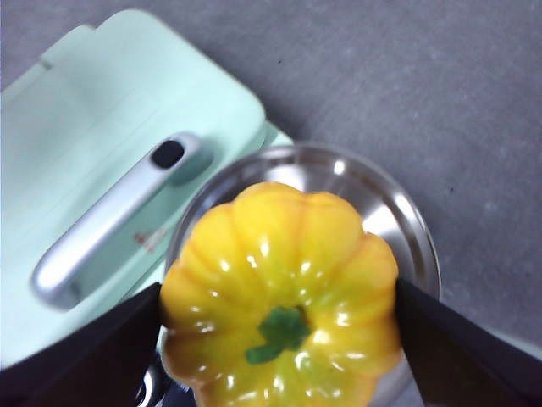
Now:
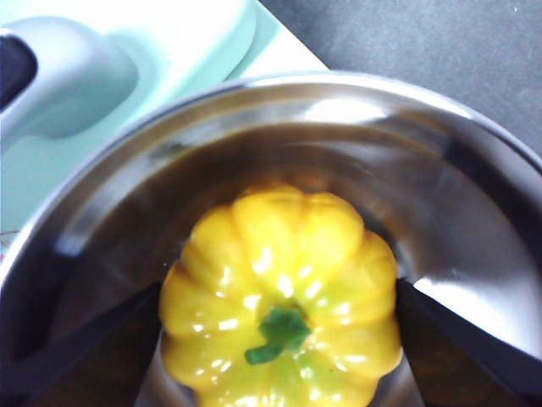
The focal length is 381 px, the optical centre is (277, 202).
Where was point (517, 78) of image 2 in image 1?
[422, 155]
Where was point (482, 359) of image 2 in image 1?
on the gripper
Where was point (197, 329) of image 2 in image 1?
moved
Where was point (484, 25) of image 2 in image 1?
[399, 127]
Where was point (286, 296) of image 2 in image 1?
moved
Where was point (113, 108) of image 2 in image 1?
[201, 172]
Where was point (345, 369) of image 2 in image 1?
moved
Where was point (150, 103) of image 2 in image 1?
[218, 169]
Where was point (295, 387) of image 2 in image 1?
moved
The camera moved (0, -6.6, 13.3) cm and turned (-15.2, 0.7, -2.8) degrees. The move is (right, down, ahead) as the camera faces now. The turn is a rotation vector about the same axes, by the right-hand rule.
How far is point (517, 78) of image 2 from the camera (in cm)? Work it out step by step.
Same point in image 1: (422, 155)
Lens distortion: small
Corrected for the turn = (422, 155) rotated by (15.2, -0.7, 2.8) degrees = (431, 55)
Shift in x = 431 - 517 = -86 px
Pixels from centre = 431 - 277 = 154 px
Depth = (focal length * move right - pixels from centre * move ahead) / shift = (381 * 0 - 154 * 13.3) / (-86) = (0 - 2048.2) / (-86) = -2048.2 / (-86) = 23.8 cm
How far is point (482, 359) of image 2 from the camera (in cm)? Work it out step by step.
Same point in image 1: it moves with the camera, so can't triangulate
Depth: about 7.7 cm
